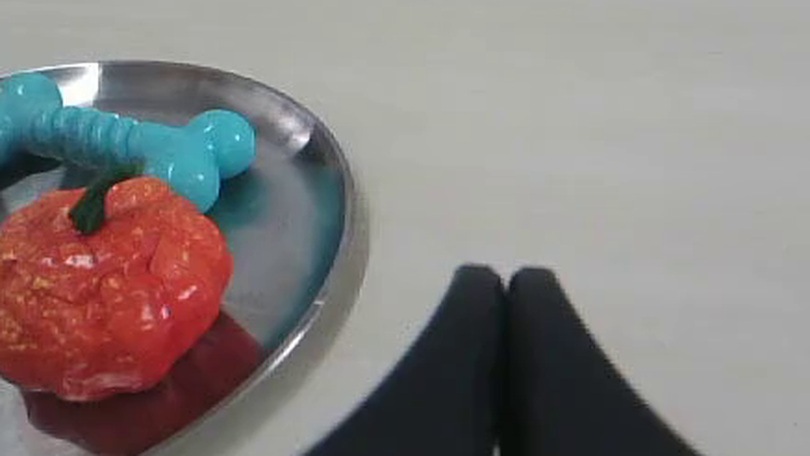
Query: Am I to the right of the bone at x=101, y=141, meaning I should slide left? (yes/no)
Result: Yes.
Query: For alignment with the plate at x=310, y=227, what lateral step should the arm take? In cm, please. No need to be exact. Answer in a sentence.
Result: The lateral offset of the plate at x=310, y=227 from the gripper fingertips is 7 cm left.
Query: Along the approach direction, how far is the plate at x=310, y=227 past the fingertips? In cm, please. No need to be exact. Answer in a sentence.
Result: Moving straight along its axis, the tool tip reaches the level of the plate at x=310, y=227 after 24 cm.
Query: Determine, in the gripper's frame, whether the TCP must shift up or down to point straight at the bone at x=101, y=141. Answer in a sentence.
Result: To aim directly at the bone at x=101, y=141, the end effector must shift, in its own frame, down.
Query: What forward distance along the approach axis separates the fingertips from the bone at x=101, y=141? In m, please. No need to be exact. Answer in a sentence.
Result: Only counting the approach direction, the bone at x=101, y=141 is forward of the fingertip plane by 0.27 m.
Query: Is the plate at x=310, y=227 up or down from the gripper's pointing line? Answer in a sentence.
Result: To aim directly at the plate at x=310, y=227, the end effector must shift, in its own frame, down.
